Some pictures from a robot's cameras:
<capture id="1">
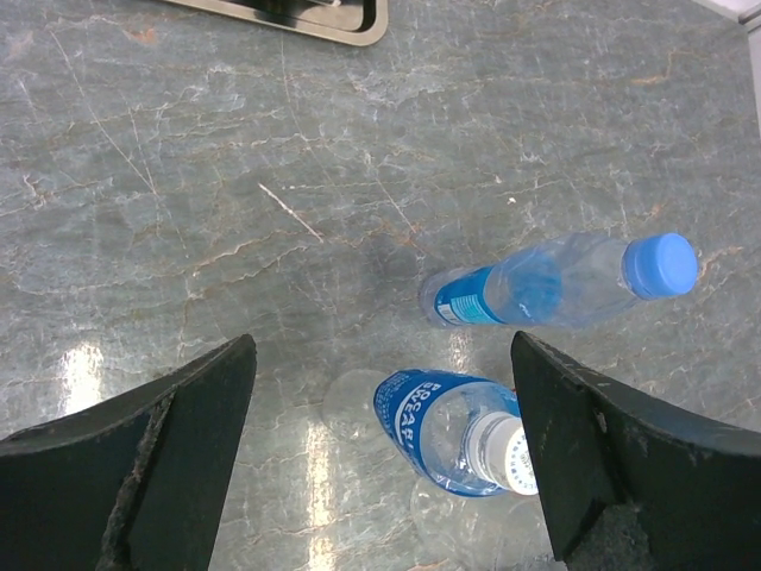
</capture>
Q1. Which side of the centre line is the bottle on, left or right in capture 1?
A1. right

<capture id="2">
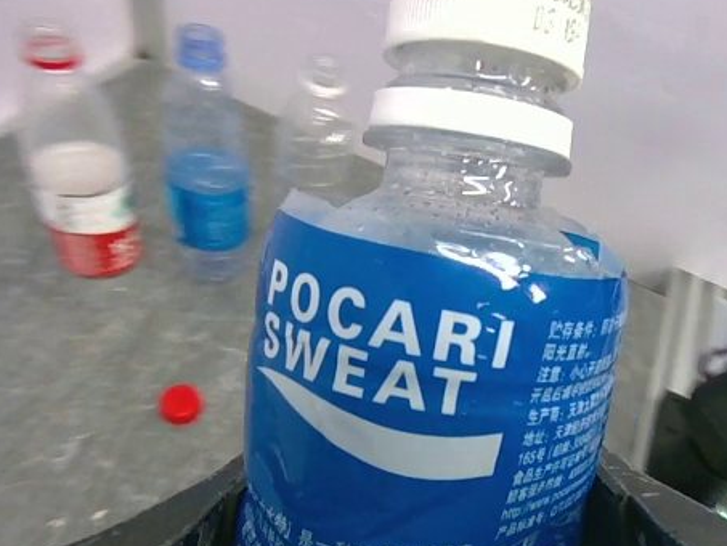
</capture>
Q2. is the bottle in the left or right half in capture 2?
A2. left

